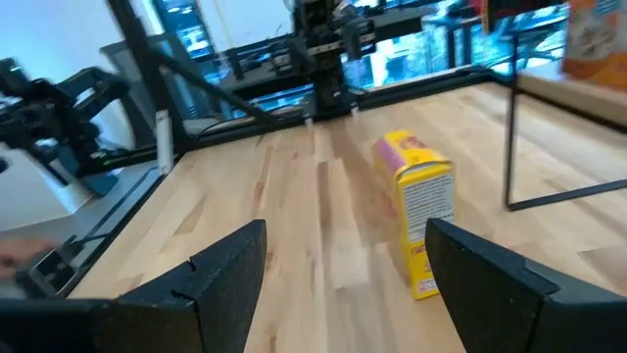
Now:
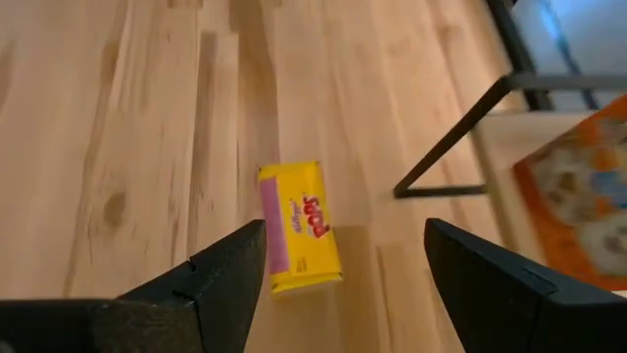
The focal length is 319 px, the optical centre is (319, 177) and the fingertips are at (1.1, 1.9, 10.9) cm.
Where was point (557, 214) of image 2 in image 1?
[602, 55]
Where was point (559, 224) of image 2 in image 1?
[608, 58]
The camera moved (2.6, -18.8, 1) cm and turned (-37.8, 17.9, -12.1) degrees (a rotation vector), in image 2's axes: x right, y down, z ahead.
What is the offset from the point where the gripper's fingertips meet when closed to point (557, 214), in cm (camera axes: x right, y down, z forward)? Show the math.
Match in image 1: (602, 55)
Lens distortion: small
With the camera's turn undone = (602, 55) rotated by (37.8, -17.9, 12.1) degrees = (593, -143)
Disparity in y = -143 − 214 = -357 px
Pixels from centre = -143 − 177 = -320 px
Depth = (focal length × move down − pixels from centre × move ahead) ÷ disparity = (319 × (-18.8) − (-320) × 1) ÷ (-357) = (-5997.2 − (-320)) ÷ (-357) = -5677.2 ÷ (-357) = 15.9 cm
Right of the camera = (x − centre x) × depth ÷ focal length = (557 − 319) × 15.9 ÷ 319 = 11.9 cm
Down from the camera = (y − centre y) × depth ÷ focal length = (214 − 177) × 15.9 ÷ 319 = 1.8 cm
Offset = (right, down, depth) − fingertips = (11.9, 1.8, 15.9) − (1.1, 1.9, 10.9) = (10.8, -0.1, 5.0) cm
Between the fingers? no
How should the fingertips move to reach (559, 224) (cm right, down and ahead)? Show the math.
Match in image 1: (608, 58)
Lens distortion: small
With the camera's turn undone = (608, 58) rotated by (37.8, -17.9, 12.1) degrees = (595, -135)
Disparity in y = -135 − 224 = -359 px
Pixels from centre = -135 − 177 = -312 px
Depth = (focal length × move down − pixels from centre × move ahead) ÷ disparity = (319 × (-18.8) − (-312) × 1) ÷ (-359) = (-5997.2 − (-312)) ÷ (-359) = -5685.2 ÷ (-359) = 15.8 cm
Right of the camera ≈ 12.1 cm
Down from the camera ≈ 2.4 cm
Offset = (right, down, depth) − fingertips = (12.1, 2.4, 15.8) − (1.1, 1.9, 10.9) = (11.0, 0.5, 4.9) cm
Between the fingers? no
